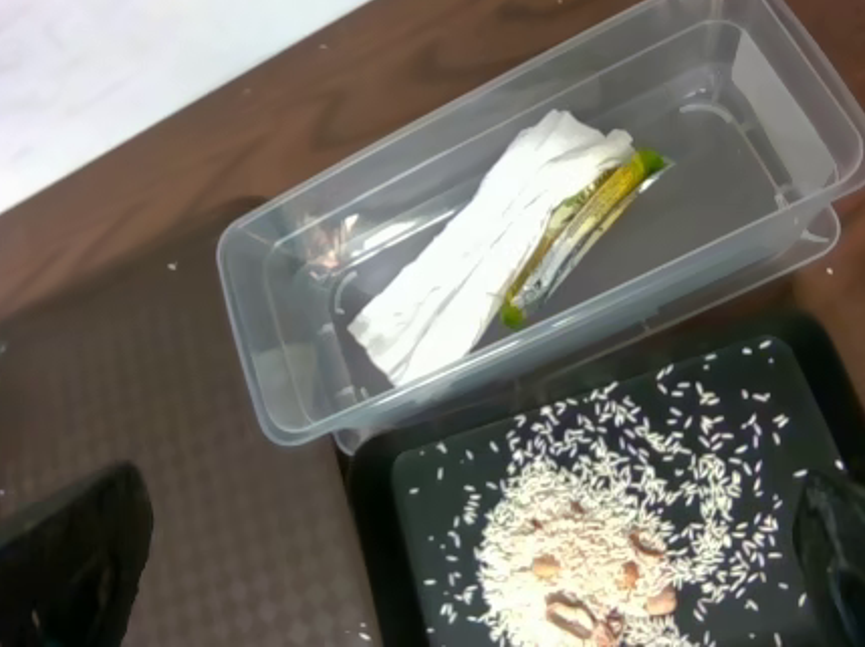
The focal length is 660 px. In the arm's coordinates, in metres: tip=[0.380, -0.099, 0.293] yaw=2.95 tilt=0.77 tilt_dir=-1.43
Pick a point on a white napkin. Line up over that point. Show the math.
White napkin: at (418, 327)
Going straight down, the gripper lands at: (625, 488)
Offset right in the image: about -0.119 m
Offset up in the image: about 0.094 m
Image right, in the arm's axes = (cos(yaw), sin(yaw)) = (cos(2.95), sin(2.95)) = (-0.982, 0.190)
Image up, in the arm's axes = (-sin(yaw), cos(yaw)) = (-0.190, -0.982)
Move = offset right * image right + offset up * image up = -0.119 * (-0.982, 0.190) + 0.094 * (-0.190, -0.982) = (0.099, -0.115) m
New position = tip + move = (0.380, -0.099) + (0.099, -0.115) = (0.479, -0.214) m
Length of the move = sqrt(0.099^2 + (-0.115)^2) = 0.152 m
Lined up already (within 0.02 m)? 0.152 >= 0.02, so no
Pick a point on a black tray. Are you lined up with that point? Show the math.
Black tray: at (795, 371)
Going straight down, the gripper lands at: (625, 488)
Offset right in the image: about 0.094 m
Offset up in the image: about 0.062 m
Image right, in the arm's axes = (cos(yaw), sin(yaw)) = (cos(2.95), sin(2.95)) = (-0.982, 0.190)
Image up, in the arm's axes = (-sin(yaw), cos(yaw)) = (-0.190, -0.982)
Move = offset right * image right + offset up * image up = 0.094 * (-0.982, 0.190) + 0.062 * (-0.190, -0.982) = (-0.104, -0.043) m
New position = tip + move = (0.380, -0.099) + (-0.104, -0.043) = (0.276, -0.142) m
Length of the move = sqrt((-0.104)^2 + (-0.043)^2) = 0.113 m
Lined up (within 0.02 m)? 0.113 >= 0.02, so no
